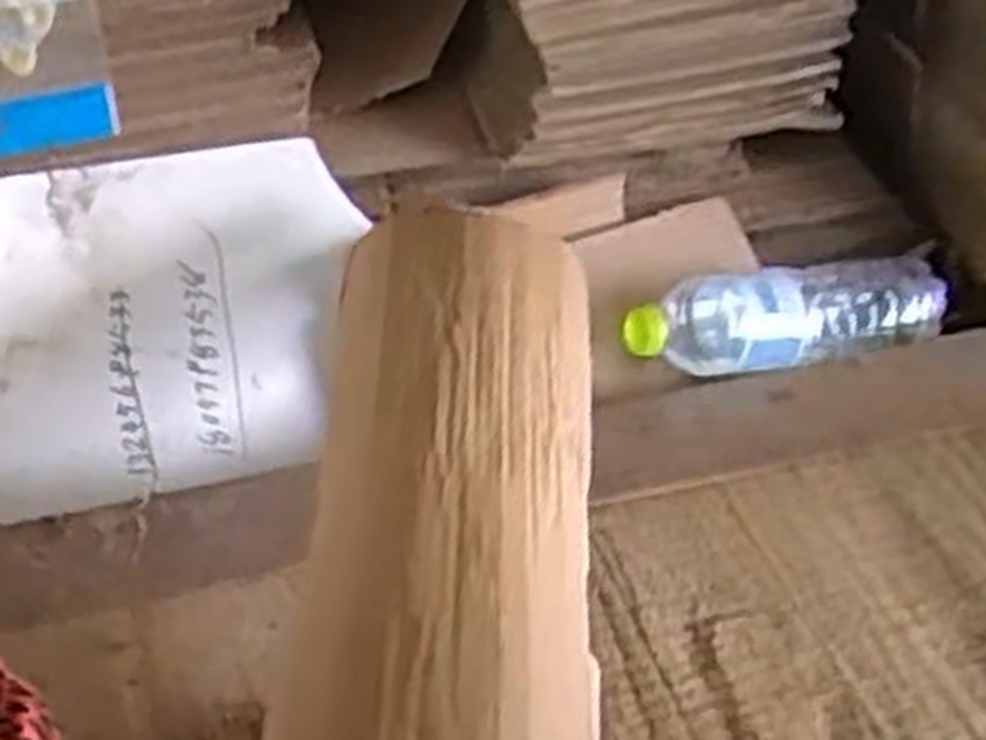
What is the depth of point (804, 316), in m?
0.851
